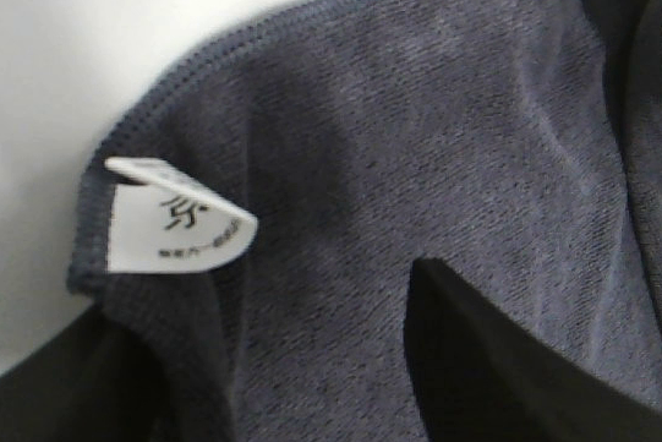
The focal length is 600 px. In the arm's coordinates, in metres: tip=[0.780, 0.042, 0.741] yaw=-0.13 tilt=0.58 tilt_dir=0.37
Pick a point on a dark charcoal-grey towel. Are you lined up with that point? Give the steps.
Dark charcoal-grey towel: at (471, 112)
Spot straight below the gripper: (260, 289)
Error right in the picture ≈ 0.063 m
Error up in the picture ≈ 0.037 m
Picture right, in the arm's axes = (cos(yaw), sin(yaw)) = (cos(-0.13), sin(-0.13)) = (0.992, -0.130)
Picture up, in the arm's axes = (-sin(yaw), cos(yaw)) = (0.130, 0.992)
Move = error right * picture right + error up * picture up = 0.063 * (0.992, -0.130) + 0.037 * (0.130, 0.992) = (0.067, 0.029) m
Goal = tip + move = (0.780, 0.042) + (0.067, 0.029) = (0.847, 0.071) m
Length of the move = sqrt(0.067^2 + 0.029^2) = 0.073 m
Lined up (within 0.02 m)? 0.073 >= 0.02, so no
